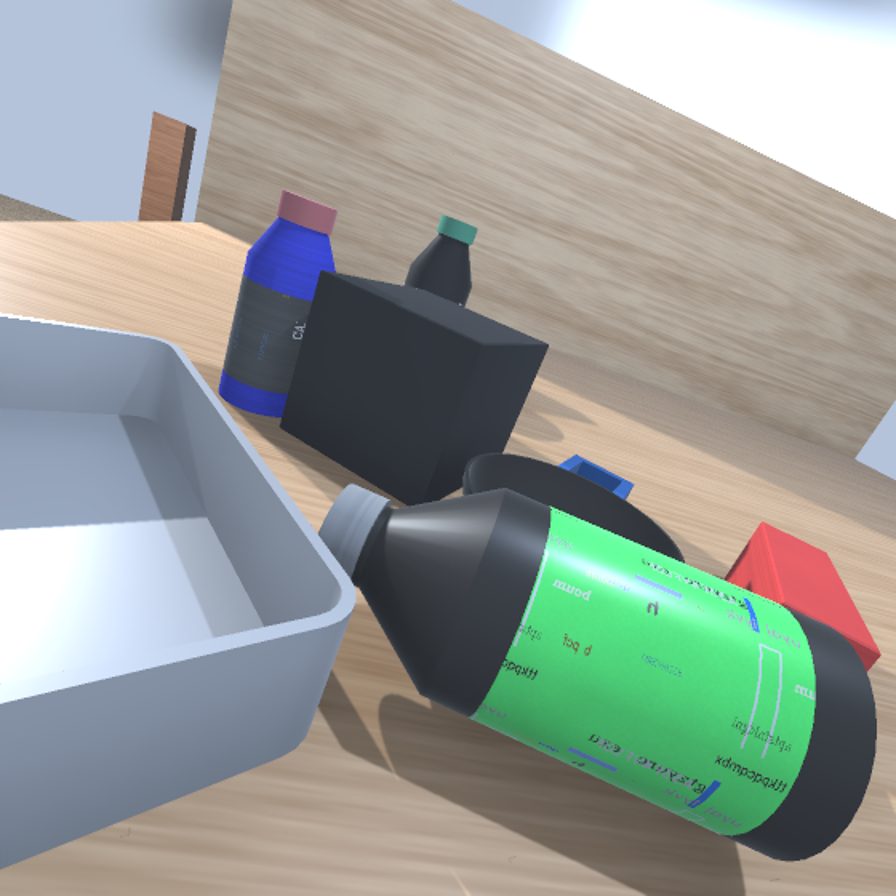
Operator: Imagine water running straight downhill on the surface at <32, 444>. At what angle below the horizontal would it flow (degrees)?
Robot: 0°
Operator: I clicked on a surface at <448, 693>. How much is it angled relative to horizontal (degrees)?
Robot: 67°
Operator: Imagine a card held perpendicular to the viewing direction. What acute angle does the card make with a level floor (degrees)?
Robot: 70°
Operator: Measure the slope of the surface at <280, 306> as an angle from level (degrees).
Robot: 90°
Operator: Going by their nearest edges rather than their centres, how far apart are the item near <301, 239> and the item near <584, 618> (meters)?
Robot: 0.144 metres
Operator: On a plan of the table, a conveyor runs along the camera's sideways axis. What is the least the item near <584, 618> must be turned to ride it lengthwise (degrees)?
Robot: 12°
